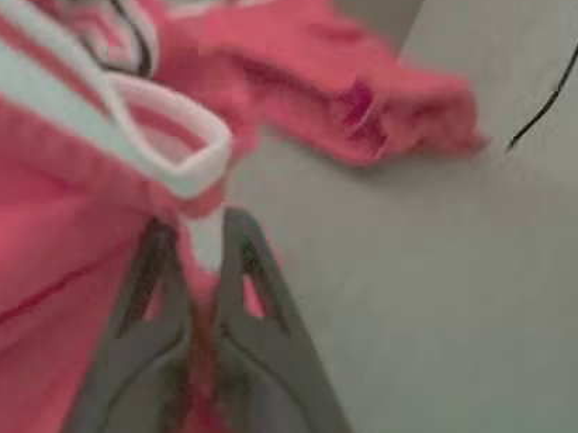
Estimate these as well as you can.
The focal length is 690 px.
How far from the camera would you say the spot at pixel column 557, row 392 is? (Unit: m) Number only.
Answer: 0.290
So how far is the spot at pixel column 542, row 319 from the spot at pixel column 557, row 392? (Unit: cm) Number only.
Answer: 4.5
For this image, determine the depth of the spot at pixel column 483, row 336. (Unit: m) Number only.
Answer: 0.295
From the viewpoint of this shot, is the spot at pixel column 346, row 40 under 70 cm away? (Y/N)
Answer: Y
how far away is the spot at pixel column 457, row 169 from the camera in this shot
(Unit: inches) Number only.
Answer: 16.4
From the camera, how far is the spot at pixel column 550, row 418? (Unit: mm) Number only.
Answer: 275
